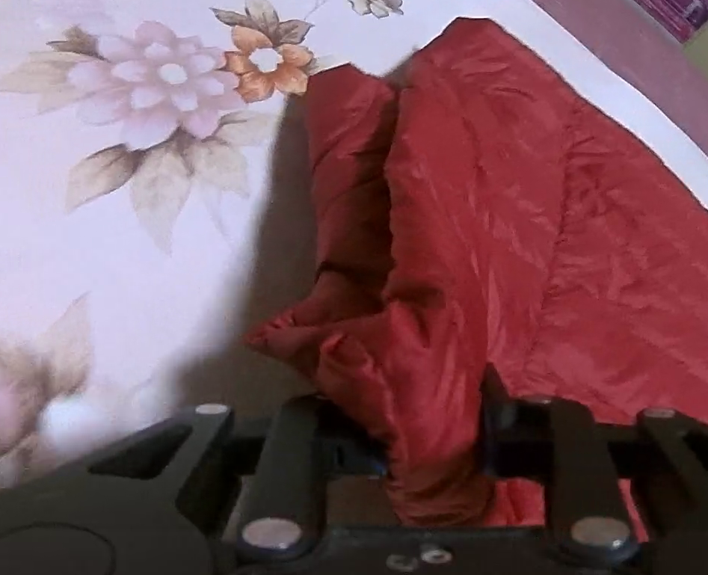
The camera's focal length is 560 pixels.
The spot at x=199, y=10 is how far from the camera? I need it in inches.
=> 10.3 inches
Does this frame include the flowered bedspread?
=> Yes
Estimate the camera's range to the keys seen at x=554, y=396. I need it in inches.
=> Not found
